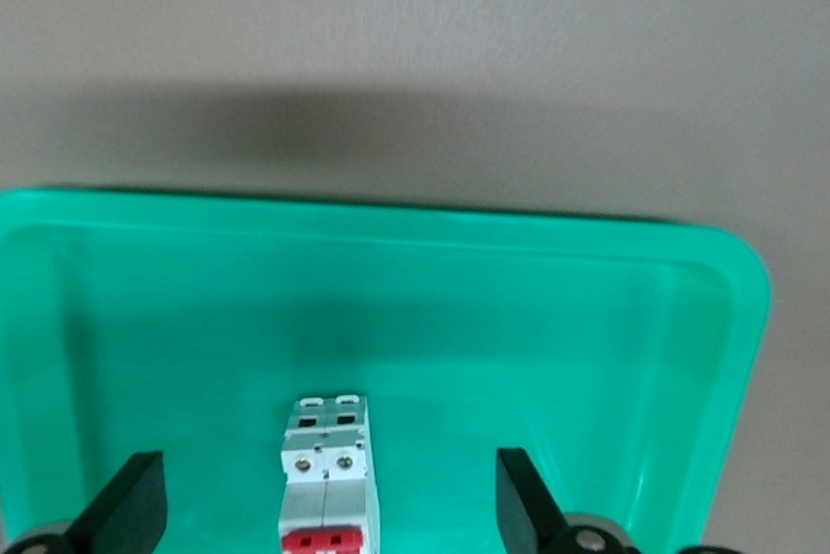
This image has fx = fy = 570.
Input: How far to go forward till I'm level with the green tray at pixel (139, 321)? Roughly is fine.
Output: 10cm or so.
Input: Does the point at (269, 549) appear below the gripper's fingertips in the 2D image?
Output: Yes.
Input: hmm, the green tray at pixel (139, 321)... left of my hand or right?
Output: It's left for the green tray at pixel (139, 321).
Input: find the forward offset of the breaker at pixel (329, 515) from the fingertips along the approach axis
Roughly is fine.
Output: Estimated 5cm.
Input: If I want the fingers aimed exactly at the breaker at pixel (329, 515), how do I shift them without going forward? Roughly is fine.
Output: Slide 0cm left and 5cm down.
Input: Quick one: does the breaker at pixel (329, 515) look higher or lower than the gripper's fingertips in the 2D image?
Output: The breaker at pixel (329, 515) is lower in the 2D image.
